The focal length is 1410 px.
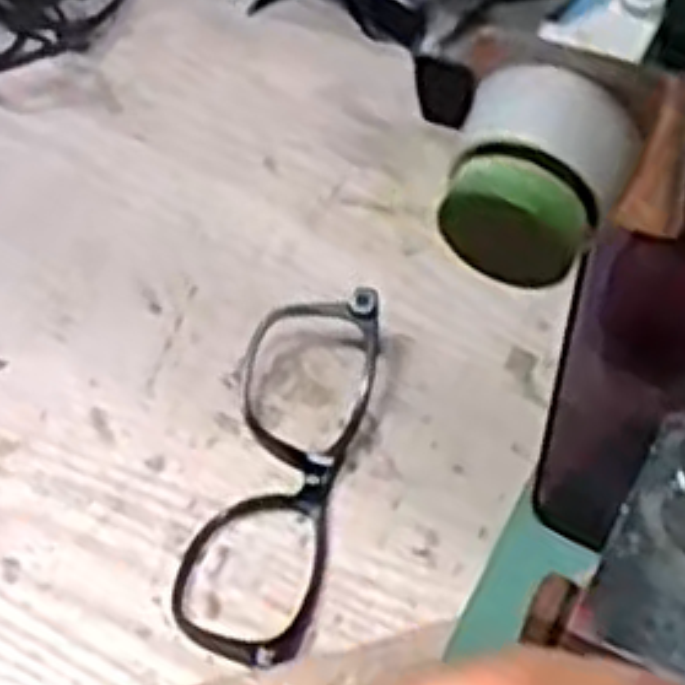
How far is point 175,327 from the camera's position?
54.7 centimetres

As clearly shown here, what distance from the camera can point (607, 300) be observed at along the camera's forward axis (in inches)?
14.41

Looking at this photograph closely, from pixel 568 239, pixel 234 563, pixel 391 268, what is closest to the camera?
pixel 568 239

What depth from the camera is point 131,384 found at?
53.4 centimetres

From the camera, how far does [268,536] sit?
489mm

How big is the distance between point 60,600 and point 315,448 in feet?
0.330

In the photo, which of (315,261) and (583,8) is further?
(315,261)

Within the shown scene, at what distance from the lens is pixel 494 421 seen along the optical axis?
51.0 cm

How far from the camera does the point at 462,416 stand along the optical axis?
51.1 centimetres

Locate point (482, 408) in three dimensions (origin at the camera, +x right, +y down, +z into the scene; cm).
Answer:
(5.1, 2.4, 51.3)

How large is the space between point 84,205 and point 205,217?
5.0cm

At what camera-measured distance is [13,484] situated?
1.689ft

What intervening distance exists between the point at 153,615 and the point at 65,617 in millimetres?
30

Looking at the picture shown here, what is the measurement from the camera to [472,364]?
0.525m

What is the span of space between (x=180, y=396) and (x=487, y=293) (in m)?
0.123

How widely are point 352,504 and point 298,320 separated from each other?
78mm

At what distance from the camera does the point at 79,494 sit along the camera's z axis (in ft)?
1.671

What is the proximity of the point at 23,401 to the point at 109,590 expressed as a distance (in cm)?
9.0

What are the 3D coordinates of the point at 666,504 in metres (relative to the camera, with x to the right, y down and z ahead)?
(0.062, 0.031, 0.265)

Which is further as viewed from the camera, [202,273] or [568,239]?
[202,273]

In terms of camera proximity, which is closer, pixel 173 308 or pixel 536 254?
pixel 536 254

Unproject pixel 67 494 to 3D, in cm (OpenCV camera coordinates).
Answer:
(-9.7, 5.4, 50.9)

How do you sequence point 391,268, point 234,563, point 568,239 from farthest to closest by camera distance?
point 391,268 > point 234,563 > point 568,239
